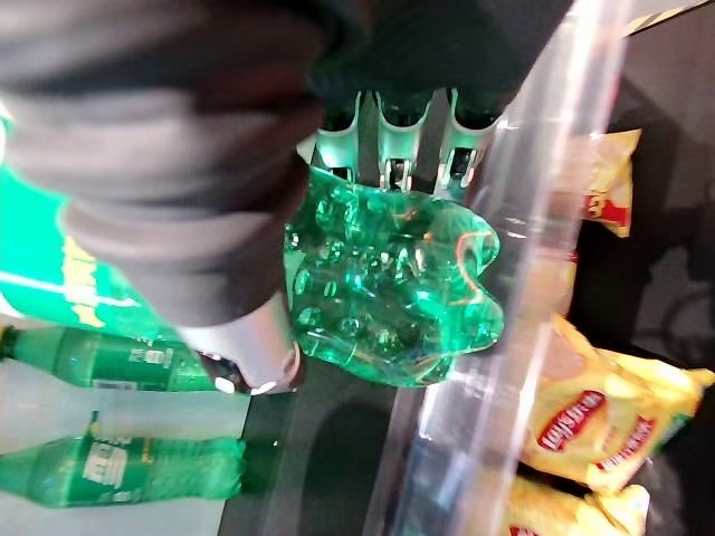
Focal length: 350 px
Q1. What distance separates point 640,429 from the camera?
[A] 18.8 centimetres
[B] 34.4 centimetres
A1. B

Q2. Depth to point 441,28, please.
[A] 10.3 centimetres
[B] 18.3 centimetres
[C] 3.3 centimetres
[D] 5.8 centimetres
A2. D

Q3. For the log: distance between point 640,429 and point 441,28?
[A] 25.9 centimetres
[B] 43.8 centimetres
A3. B

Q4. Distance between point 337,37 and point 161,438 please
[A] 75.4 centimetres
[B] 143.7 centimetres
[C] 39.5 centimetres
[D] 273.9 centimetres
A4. C

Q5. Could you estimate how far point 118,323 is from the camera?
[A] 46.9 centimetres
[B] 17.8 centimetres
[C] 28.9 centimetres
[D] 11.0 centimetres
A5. D

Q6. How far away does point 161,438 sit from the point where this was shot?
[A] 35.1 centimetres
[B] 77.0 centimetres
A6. A

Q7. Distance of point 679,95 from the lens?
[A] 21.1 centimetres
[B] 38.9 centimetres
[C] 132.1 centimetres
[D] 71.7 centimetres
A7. B

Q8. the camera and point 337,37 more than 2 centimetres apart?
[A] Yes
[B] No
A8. A

